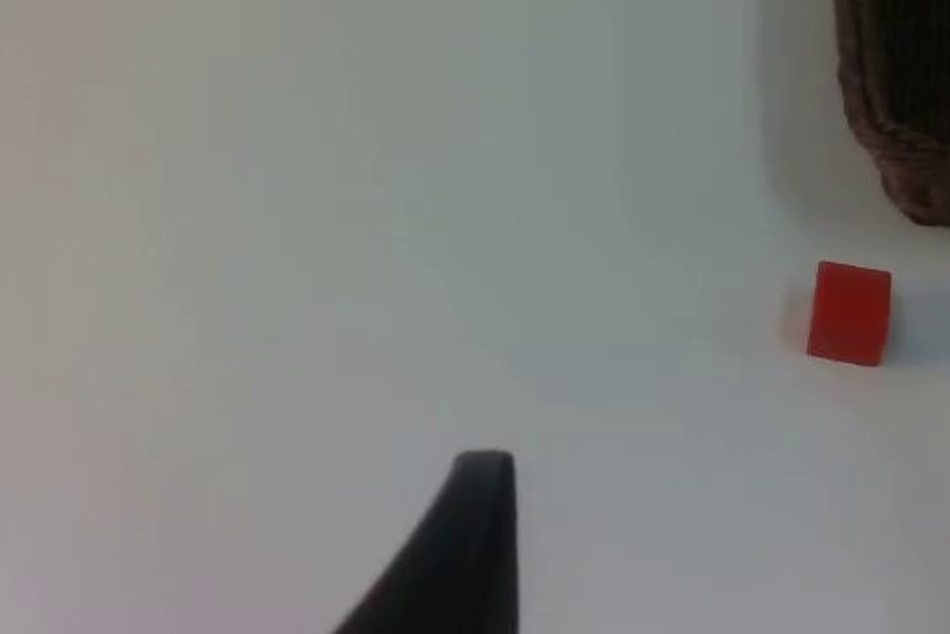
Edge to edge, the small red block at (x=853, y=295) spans 2.9cm.
